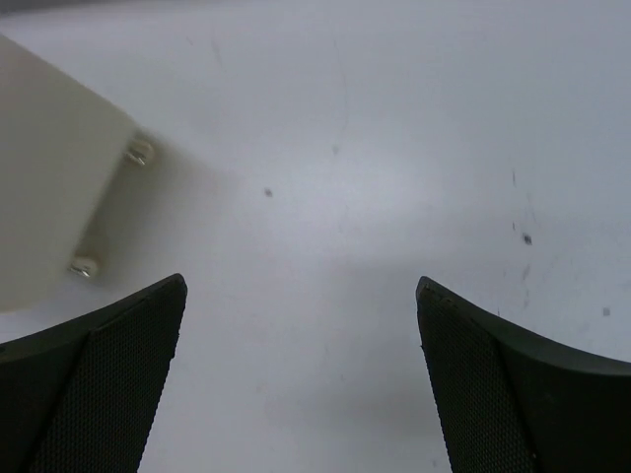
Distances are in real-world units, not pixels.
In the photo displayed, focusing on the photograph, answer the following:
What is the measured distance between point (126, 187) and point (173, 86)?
115 millimetres

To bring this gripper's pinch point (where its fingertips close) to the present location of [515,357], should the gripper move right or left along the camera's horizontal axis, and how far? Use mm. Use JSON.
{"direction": "right", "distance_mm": 46}

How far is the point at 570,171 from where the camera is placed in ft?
1.042

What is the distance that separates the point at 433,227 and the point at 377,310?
0.088 meters

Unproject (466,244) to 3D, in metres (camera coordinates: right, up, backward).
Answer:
(0.129, -0.002, -0.329)

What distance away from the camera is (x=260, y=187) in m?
0.368

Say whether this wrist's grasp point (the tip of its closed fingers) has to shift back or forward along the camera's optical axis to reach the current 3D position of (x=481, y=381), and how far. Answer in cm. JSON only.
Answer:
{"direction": "back", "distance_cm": 5.9}

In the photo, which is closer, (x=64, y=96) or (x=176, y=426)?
(x=64, y=96)

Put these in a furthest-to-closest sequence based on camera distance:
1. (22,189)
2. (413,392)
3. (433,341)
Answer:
(413,392) > (22,189) > (433,341)

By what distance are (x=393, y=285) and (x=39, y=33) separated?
0.483 m

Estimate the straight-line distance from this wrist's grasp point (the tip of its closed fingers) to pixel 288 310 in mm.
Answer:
210

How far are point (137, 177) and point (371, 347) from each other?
286 millimetres

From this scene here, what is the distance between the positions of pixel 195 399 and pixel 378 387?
0.564 feet

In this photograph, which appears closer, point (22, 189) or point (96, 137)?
point (22, 189)

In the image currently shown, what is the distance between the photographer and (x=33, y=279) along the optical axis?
287 mm

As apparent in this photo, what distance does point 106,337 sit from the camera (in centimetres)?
9.4

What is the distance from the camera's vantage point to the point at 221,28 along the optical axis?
392 mm

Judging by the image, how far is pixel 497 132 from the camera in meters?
0.331

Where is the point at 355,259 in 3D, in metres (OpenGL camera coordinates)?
(0.035, -0.015, -0.346)

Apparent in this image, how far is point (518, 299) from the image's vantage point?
0.318 meters

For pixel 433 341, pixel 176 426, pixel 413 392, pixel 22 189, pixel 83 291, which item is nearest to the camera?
pixel 433 341

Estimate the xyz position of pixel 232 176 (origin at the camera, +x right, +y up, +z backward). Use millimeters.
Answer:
(-81, 64, -375)

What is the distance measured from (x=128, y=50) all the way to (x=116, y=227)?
0.629 feet

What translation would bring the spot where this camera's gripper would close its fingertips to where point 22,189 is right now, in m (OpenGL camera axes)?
(-0.182, 0.050, -0.095)

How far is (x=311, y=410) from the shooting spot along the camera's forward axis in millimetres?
342

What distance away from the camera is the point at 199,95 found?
0.389 metres
